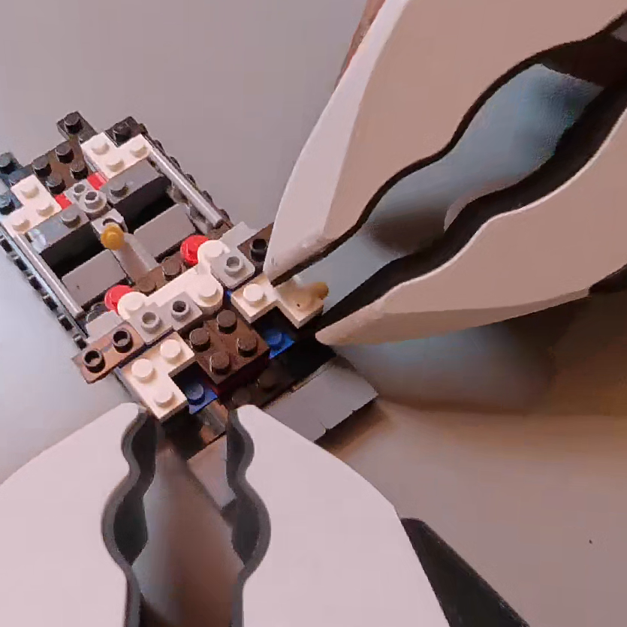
1. Could you estimate how far the surface at column 423, row 228 is from the camera?
19.2 cm
2. Pick the nearer of the surface at column 22, row 36 and the surface at column 319, row 249.
the surface at column 319, row 249
3. Guess how far the surface at column 244, row 438 is from the lens.
11.2 cm
